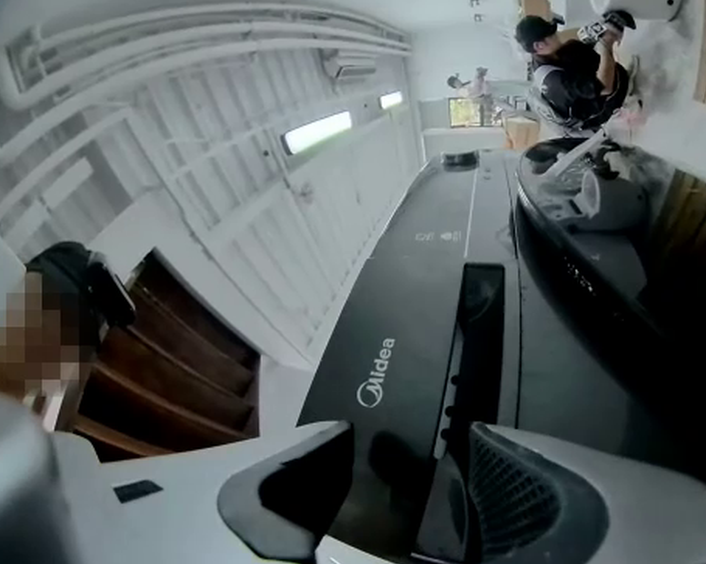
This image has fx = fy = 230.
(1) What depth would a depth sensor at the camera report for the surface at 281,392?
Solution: About 1.94 meters.
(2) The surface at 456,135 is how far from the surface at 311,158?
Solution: About 4.36 meters.
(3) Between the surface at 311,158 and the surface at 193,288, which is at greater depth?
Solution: The surface at 311,158.
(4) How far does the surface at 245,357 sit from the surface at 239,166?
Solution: About 1.72 meters.
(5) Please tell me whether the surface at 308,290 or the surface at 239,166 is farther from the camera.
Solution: The surface at 308,290.
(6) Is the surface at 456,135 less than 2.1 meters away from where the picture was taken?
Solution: No.
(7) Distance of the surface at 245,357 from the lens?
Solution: About 2.14 meters.
